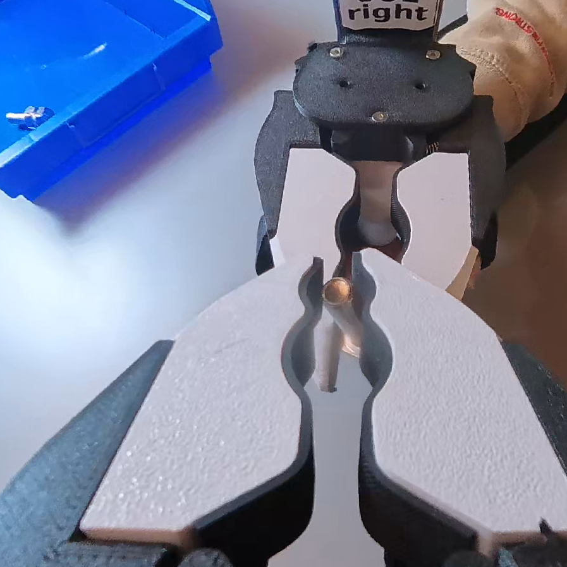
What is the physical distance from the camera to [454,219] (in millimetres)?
172

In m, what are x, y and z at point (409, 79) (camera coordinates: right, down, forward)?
(0.053, -0.082, 0.201)

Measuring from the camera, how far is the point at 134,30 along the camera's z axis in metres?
0.504

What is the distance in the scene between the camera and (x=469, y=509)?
0.063 meters

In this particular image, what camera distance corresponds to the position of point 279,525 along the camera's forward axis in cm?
7.2

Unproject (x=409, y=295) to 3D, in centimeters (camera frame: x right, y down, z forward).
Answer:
(2.8, 0.3, 10.6)

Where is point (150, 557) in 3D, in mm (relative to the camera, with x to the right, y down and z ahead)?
(-15, 33, 63)

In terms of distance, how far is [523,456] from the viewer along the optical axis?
0.069 meters

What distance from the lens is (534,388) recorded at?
0.265 ft

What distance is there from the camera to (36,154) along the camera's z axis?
0.380 meters

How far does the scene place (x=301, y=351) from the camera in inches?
3.97

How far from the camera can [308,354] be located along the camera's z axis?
0.106 meters
